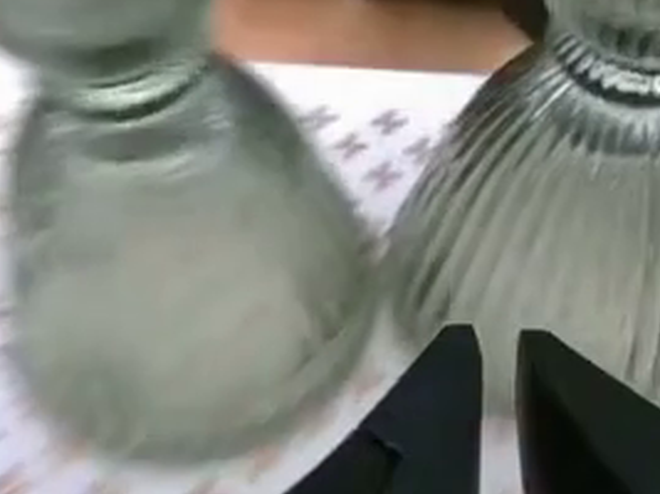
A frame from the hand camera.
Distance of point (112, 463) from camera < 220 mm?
Yep.

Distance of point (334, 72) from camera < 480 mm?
Yep.

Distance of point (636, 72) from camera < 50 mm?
Nope.

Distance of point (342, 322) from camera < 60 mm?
Nope.

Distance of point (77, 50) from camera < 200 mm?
Yep.

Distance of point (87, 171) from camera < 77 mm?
Nope.

